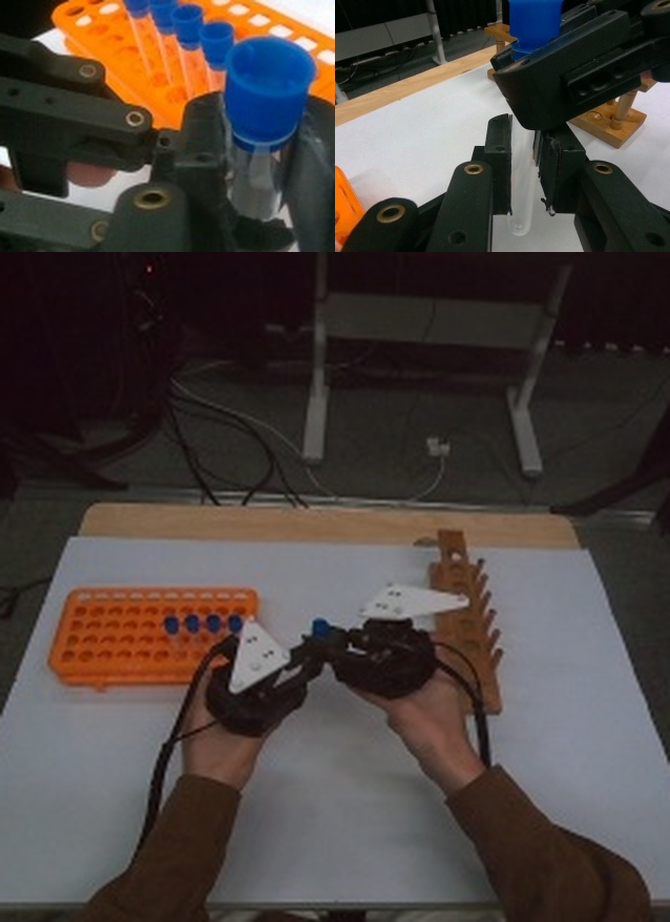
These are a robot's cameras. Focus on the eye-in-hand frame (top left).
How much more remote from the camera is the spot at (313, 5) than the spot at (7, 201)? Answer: About 316 millimeters.
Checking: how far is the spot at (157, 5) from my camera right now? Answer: About 229 millimeters.
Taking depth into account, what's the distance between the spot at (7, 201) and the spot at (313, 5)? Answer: About 379 millimeters.
